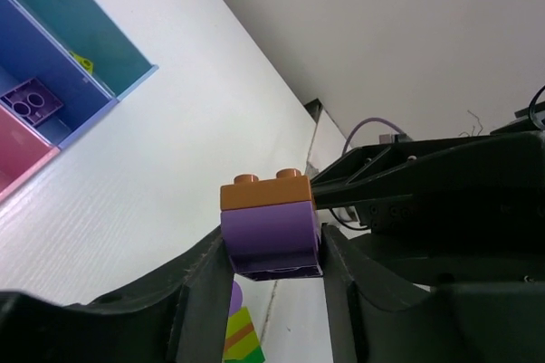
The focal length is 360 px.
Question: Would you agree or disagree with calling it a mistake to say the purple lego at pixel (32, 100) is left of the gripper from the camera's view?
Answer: disagree

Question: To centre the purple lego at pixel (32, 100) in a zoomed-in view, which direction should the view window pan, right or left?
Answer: left

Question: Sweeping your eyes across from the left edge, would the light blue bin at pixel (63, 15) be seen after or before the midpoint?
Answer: before

